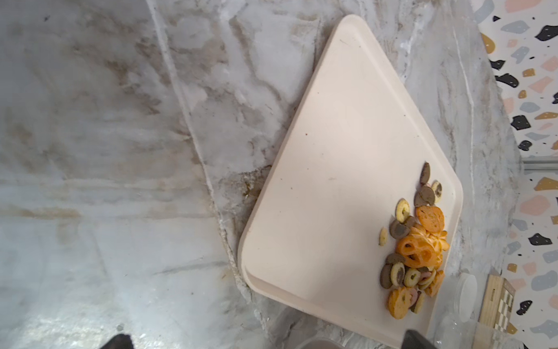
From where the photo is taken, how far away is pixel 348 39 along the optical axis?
29.2 cm

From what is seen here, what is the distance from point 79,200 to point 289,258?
0.17m

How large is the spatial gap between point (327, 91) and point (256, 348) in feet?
0.77

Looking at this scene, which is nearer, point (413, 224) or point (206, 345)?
point (206, 345)

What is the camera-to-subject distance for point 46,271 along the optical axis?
145mm

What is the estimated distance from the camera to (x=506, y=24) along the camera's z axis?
539 mm

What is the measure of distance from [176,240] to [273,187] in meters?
0.09

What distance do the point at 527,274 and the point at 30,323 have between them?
96.9cm

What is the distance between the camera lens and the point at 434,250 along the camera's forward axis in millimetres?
360

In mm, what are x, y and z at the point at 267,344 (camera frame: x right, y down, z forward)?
(-10, 146, 243)

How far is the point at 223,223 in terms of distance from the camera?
0.696 feet

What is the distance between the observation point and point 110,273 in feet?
0.54

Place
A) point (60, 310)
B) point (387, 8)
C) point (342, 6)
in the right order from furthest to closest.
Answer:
point (387, 8)
point (342, 6)
point (60, 310)

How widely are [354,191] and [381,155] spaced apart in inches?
2.46

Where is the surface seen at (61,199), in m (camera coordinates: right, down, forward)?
(-0.123, 0.013, 0.149)

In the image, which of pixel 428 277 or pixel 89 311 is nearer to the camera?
pixel 89 311

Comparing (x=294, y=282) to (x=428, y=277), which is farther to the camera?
(x=428, y=277)

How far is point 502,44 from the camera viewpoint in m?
0.57

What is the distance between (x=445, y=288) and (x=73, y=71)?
57.8 cm

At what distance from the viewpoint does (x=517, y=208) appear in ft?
2.59

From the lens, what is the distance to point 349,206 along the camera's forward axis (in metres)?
0.30

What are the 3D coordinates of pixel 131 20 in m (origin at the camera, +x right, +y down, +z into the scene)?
(-0.091, -0.088, 0.171)

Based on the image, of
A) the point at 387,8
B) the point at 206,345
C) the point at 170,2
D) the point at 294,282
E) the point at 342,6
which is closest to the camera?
the point at 170,2
